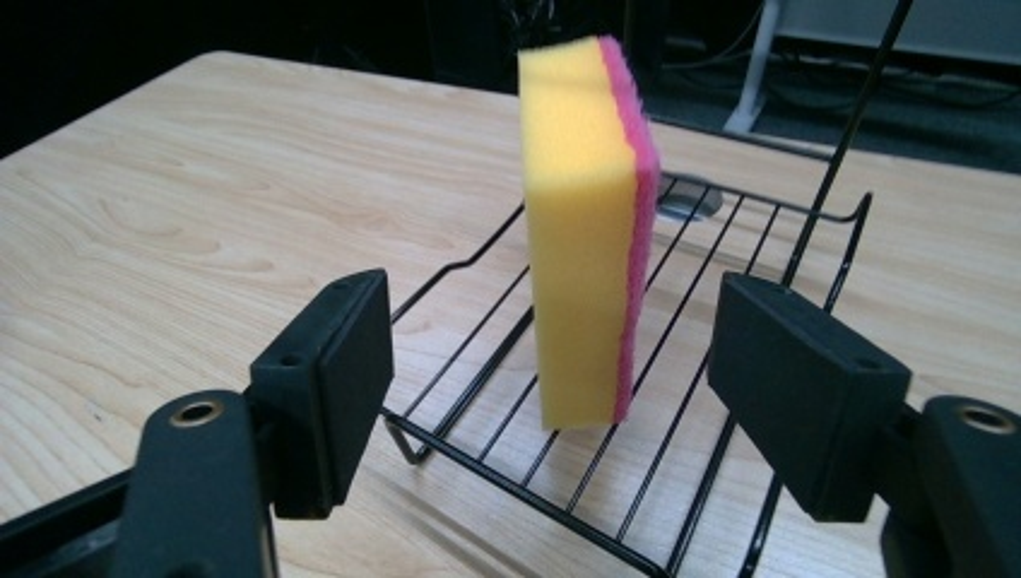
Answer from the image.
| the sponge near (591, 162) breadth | 2.8 centimeters |
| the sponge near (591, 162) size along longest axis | 12.1 centimeters |
